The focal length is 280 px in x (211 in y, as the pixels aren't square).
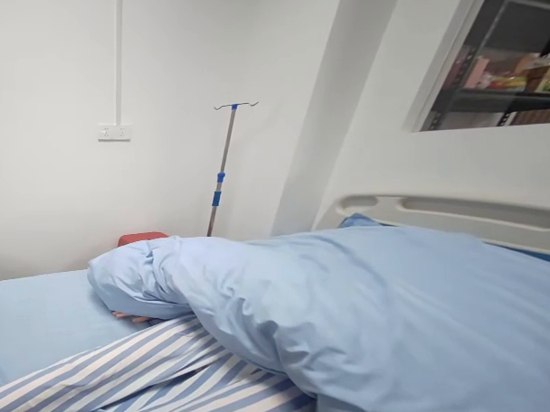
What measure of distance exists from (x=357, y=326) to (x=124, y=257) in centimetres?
51.1

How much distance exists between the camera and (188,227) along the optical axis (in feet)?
5.637

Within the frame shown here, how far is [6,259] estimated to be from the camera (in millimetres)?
1060

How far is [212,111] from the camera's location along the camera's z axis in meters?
1.549

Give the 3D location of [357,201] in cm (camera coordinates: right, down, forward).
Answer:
(32.7, -1.5, 177.6)

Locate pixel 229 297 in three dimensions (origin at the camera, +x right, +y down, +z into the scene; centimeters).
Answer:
(-6.0, 22.2, 55.9)

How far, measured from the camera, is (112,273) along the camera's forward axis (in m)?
0.678

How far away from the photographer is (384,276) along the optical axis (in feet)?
2.170

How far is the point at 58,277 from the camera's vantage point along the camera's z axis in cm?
84.7

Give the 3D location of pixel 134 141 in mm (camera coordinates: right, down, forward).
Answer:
(-630, -473, 1442)

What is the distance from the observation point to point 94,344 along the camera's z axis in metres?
0.584

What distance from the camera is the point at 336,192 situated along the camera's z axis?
1.834 m

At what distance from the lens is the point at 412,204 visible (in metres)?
1.736

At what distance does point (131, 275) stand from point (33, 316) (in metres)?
0.375
